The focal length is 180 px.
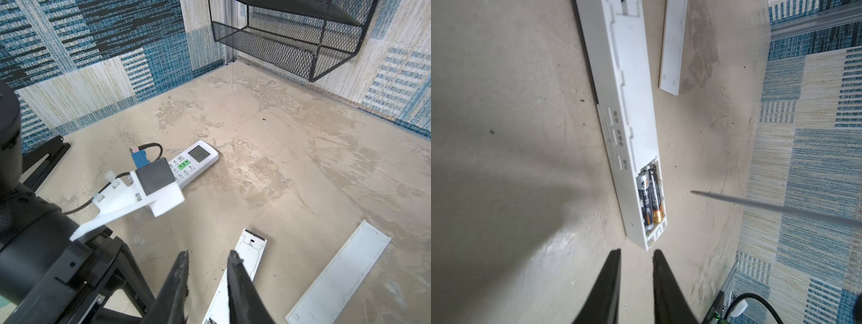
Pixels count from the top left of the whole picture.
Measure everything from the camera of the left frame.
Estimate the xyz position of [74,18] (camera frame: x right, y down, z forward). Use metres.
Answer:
(-0.327, -0.312, 0.403)

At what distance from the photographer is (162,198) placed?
0.544 feet

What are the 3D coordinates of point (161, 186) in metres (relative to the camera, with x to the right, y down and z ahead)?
(-0.051, 0.021, 0.168)

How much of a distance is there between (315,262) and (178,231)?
6.85 inches

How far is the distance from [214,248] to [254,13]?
58.2 centimetres

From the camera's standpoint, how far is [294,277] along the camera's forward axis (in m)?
0.210

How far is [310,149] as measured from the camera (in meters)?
0.327

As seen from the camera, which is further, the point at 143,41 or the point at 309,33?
the point at 143,41

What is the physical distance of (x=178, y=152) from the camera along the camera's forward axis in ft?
1.181

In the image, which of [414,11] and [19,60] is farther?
[19,60]

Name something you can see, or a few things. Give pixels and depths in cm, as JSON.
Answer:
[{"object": "white cover strip", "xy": [340, 277], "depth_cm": 20.5}]

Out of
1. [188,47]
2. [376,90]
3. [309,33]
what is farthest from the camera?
[188,47]

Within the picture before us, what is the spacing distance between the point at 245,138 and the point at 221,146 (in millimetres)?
50

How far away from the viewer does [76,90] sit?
476mm

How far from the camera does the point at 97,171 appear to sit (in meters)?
0.353

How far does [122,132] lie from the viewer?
1.397 feet

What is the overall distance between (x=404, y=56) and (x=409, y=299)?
351 mm

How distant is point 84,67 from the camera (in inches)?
18.09
